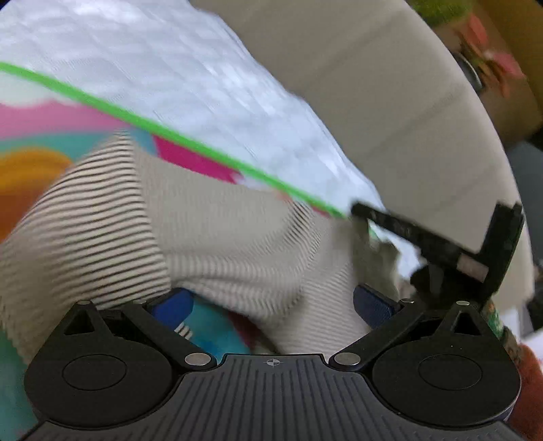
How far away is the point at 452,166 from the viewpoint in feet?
1.406

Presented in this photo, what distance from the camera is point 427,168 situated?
0.452 m

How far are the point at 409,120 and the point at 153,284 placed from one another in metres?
0.506

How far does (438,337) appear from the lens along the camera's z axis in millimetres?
61

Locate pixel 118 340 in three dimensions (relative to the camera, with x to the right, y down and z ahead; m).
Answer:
(-0.047, 0.035, 0.061)

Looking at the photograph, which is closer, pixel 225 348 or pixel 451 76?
pixel 225 348

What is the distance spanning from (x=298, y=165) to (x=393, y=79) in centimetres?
28.8

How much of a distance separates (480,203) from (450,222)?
92 mm

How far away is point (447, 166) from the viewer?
434 millimetres

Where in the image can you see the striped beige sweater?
(217, 237)

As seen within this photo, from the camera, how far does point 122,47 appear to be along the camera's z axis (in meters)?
0.191

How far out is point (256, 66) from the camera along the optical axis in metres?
0.414

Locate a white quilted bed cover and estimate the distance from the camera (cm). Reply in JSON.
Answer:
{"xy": [190, 78], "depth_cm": 25.2}

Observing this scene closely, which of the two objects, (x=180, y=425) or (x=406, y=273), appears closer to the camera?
(x=180, y=425)

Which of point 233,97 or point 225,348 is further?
point 233,97

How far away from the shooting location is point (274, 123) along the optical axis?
1.115 feet

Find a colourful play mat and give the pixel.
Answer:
(31, 119)

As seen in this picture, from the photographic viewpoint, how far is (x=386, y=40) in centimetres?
35.3

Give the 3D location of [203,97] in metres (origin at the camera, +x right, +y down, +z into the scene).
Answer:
(-0.078, -0.141, 0.251)

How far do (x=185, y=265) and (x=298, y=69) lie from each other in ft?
1.506
